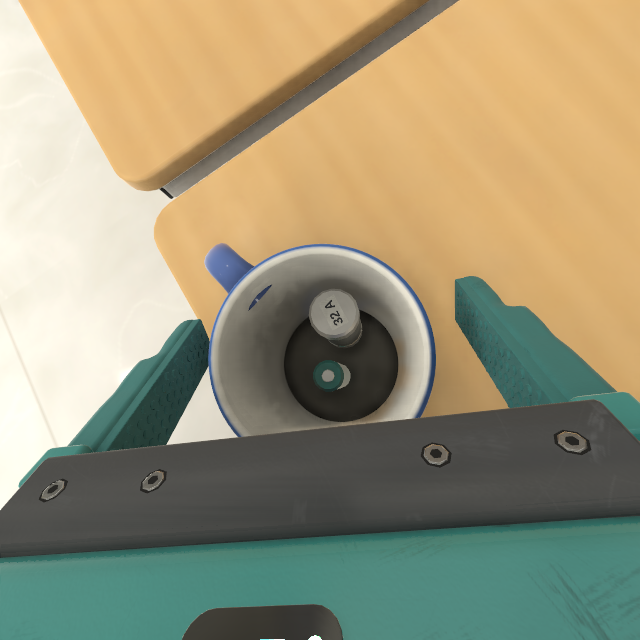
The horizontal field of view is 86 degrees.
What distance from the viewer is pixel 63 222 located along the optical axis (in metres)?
1.177

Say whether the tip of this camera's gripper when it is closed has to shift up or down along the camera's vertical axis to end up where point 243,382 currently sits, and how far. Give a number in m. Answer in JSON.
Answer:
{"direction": "down", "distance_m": 0.026}

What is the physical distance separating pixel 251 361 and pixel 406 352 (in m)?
0.071

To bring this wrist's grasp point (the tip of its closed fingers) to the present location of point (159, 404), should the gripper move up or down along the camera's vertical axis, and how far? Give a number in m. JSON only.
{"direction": "down", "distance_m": 0.029}

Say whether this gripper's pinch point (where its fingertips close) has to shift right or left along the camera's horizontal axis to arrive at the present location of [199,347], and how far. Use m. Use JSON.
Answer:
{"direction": "left", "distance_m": 0.055}

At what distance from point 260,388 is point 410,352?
0.070 meters

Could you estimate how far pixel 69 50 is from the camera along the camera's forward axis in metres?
0.287

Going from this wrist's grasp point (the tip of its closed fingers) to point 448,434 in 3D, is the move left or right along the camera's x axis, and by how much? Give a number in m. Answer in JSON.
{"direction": "right", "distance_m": 0.020}

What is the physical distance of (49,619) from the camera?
0.045 meters

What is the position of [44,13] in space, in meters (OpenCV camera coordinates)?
(-0.240, -0.267, 0.298)

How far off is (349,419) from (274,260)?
0.113 m

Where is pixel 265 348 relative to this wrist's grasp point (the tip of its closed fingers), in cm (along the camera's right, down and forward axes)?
(-3.0, 1.5, 2.1)

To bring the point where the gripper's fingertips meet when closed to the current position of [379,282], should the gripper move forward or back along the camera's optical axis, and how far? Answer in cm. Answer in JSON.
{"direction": "back", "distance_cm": 2.2}

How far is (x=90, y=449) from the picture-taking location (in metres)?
0.090

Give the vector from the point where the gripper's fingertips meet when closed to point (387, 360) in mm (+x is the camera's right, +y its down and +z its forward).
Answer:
(37, 24, 48)

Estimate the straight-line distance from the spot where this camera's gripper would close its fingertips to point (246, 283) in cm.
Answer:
4.2

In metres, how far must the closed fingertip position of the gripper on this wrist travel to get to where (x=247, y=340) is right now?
0.036

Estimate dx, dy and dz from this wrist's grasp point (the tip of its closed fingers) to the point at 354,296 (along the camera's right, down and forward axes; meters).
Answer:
(0.015, -0.012, 0.025)

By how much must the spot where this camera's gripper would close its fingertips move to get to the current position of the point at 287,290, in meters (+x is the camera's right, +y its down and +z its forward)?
(-0.017, -0.013, 0.002)

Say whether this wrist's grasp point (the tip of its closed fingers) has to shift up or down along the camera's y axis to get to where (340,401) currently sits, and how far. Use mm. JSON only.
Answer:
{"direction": "down", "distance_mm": 48}
